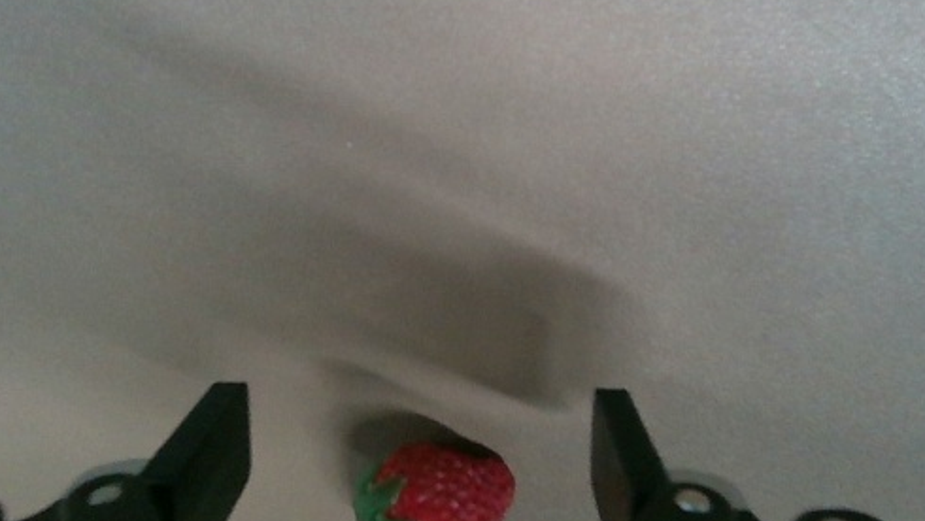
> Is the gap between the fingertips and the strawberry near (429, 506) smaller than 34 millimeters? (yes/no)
Yes.
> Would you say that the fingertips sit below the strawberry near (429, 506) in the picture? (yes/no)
No.
